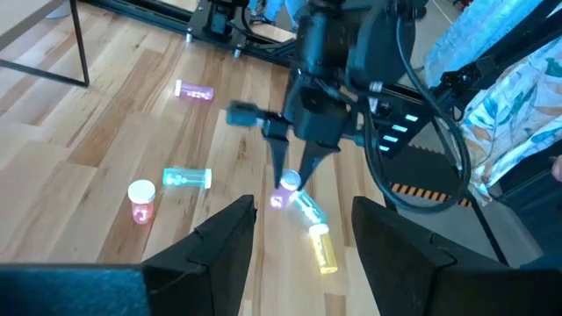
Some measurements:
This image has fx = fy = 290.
1. Estimate the camera's range to the point at [280, 263].
A: 15 in B: 4 in C: 9 in D: 6 in
A
2. what depth is the point at [488, 140] at
A: 435 in B: 209 in C: 101 in D: 903 in
C
3. Estimate how far the point at [52, 127] lies from the point at [414, 293] in the physical scene.
A: 27 in B: 19 in
B
4. Work out which of the point at [214, 165] and the point at [264, 43] is closer to the camera.
A: the point at [264, 43] B: the point at [214, 165]
B
5. How far is the point at [52, 127] from where the picture was taken?
A: 5 in B: 15 in C: 8 in
B
